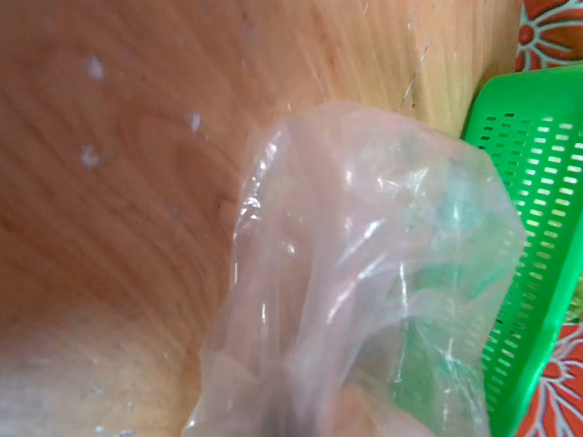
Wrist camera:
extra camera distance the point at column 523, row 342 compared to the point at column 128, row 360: 13.9 centimeters.
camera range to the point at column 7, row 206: 6.6 centimeters.
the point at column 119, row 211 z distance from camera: 8.4 centimeters.
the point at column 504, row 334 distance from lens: 24.8 centimeters.
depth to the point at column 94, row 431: 9.7 centimeters.
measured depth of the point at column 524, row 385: 23.6 centimeters.
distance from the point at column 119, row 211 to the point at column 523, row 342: 26.6 centimeters.
